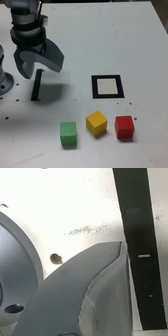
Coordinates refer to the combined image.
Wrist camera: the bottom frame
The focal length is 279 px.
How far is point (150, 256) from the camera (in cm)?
19.2
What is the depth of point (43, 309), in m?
0.086
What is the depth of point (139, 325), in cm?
22.5
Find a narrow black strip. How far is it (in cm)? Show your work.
Position in the image: (138, 227)
Endpoints: (124, 229), (153, 226)
Apparent size = √((153 − 124)² + (229 − 226)²) = 29 px
Physical size ≈ 1.9 cm
Depth = focal length × physical size / apparent size = 279 × 1.9 / 29 = 18.3 cm
